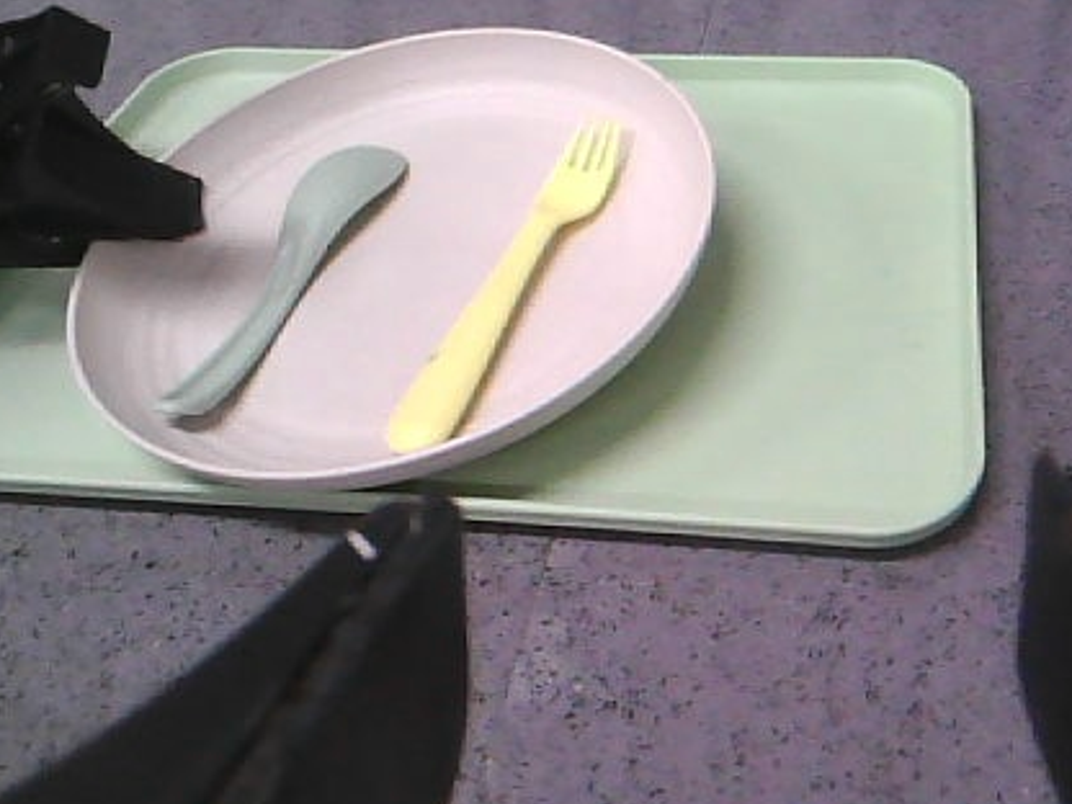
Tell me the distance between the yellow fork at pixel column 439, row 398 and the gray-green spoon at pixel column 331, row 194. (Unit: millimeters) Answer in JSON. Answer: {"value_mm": 129}
